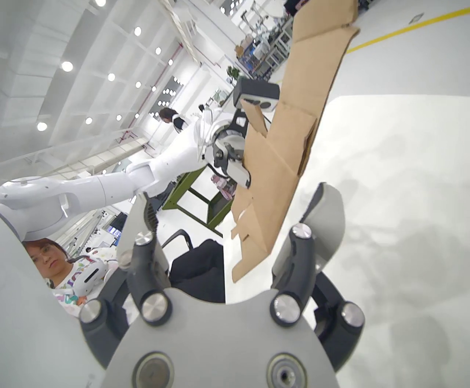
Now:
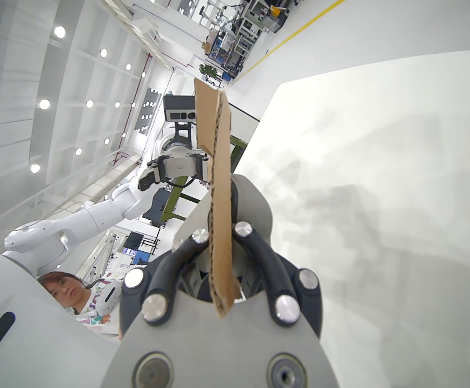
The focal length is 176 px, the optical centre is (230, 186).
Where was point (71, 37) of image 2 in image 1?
[110, 8]
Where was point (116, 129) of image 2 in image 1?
[131, 108]
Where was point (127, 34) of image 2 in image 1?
[165, 19]
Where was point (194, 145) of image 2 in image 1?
[247, 137]
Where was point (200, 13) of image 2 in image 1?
[242, 16]
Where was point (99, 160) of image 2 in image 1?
[106, 134]
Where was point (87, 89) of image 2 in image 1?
[112, 62]
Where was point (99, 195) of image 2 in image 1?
[98, 168]
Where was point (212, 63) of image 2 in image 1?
[240, 68]
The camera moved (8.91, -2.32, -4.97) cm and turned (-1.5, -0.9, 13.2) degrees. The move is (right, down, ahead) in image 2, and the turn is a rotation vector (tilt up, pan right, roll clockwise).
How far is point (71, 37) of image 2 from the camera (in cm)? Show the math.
In image 1: (110, 8)
Lens distortion: too large to triangulate
Depth by eye ≈ 323.7 cm
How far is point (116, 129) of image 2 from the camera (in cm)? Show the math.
In image 1: (131, 108)
Lens distortion: small
With the camera's turn undone = (131, 108) rotated by (1.5, 0.9, -13.2) degrees = (118, 128)
Shift in x = 118 − 116 = 2 px, too small to triangulate
Depth by eye ≈ 633.7 cm
